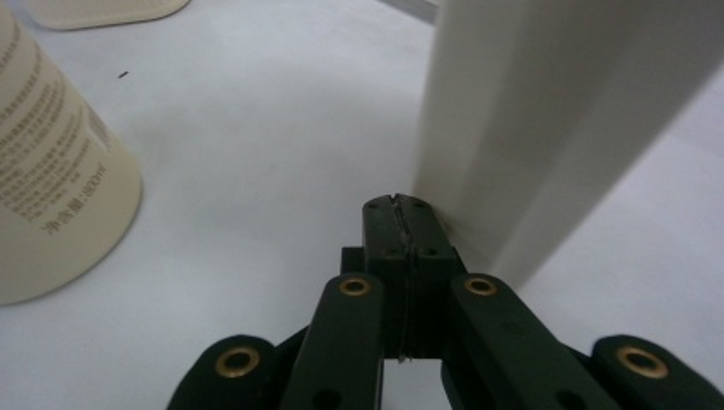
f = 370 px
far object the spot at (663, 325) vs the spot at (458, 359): the spot at (663, 325)
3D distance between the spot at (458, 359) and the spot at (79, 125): 134 mm
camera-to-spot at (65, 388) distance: 117 mm
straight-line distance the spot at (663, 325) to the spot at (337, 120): 147 mm
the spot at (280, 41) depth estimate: 211 mm
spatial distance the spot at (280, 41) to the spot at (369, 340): 196 mm
